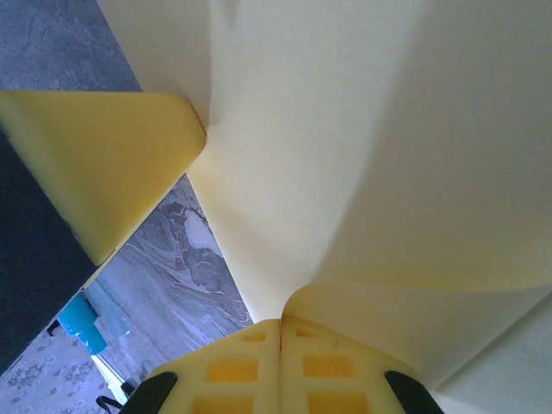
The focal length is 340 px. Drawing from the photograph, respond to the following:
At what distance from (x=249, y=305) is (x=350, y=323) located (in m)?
0.048

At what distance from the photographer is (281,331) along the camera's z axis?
81mm

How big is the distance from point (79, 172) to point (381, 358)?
0.069m

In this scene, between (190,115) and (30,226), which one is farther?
(190,115)

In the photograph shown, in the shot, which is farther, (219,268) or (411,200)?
(219,268)

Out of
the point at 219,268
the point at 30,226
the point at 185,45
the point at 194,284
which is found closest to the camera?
the point at 30,226

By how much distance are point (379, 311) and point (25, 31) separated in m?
0.188

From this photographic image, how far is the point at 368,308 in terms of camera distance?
0.267 feet

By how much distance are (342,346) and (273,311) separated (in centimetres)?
4.5

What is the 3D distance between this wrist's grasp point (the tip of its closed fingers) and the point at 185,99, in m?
0.071

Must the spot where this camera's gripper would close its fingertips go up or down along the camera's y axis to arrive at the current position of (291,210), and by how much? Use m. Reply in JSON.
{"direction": "up", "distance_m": 0.035}

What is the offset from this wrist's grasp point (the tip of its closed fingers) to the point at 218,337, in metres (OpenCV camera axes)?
(-0.029, 0.026, 0.066)

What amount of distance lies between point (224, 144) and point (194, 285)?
0.268 feet

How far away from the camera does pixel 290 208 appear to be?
0.282ft

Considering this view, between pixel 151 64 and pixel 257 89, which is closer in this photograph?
pixel 257 89

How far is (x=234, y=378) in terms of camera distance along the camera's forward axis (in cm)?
7.0

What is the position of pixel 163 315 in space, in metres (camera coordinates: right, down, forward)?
(-0.070, 0.066, 0.205)

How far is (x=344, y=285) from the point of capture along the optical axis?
85 mm

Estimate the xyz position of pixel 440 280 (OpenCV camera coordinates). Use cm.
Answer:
(3.2, 1.4, 6.6)

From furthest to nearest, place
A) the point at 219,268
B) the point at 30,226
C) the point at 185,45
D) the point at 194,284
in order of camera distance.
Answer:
the point at 194,284 > the point at 219,268 > the point at 185,45 > the point at 30,226

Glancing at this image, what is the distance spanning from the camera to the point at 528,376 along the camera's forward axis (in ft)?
0.206

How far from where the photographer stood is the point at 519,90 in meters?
0.045

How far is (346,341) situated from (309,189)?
0.035 meters

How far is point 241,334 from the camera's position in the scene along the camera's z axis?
8.0cm

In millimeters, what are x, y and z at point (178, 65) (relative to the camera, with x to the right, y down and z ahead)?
(-27, -38, 90)

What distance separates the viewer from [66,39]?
128mm

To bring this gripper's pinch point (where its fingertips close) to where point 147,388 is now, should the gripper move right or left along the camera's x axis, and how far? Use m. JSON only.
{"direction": "left", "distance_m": 0.024}
